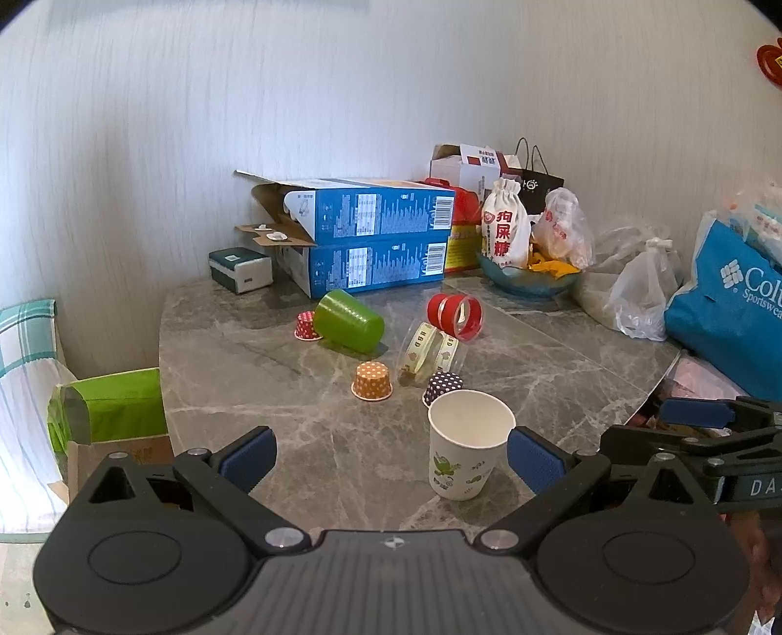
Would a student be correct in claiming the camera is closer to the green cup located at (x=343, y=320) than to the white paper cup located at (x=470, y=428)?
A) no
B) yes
A

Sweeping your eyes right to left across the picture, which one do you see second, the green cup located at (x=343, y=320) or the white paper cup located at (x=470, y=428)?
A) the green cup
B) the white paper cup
A

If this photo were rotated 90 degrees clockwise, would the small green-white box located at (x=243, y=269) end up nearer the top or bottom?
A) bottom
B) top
B

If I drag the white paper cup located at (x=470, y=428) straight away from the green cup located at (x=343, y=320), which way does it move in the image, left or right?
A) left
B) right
B

